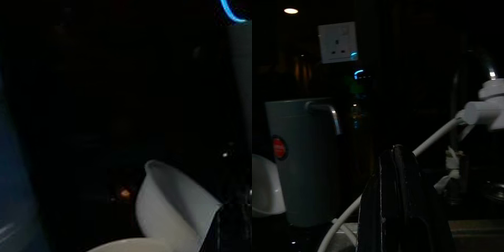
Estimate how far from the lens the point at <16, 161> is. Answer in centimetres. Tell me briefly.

Maybe 43.7cm.

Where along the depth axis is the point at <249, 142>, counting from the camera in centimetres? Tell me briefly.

36.9cm from the camera.

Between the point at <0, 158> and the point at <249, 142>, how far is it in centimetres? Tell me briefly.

Best guess: 21.8cm.

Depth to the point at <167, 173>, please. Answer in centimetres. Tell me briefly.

About 43.9cm.

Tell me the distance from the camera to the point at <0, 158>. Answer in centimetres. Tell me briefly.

Looks like 42.4cm.

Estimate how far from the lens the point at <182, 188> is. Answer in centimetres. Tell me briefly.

Maybe 45.4cm.

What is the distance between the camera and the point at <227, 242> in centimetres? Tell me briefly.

7.9cm.

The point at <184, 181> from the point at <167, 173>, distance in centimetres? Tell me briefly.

About 2.7cm apart.

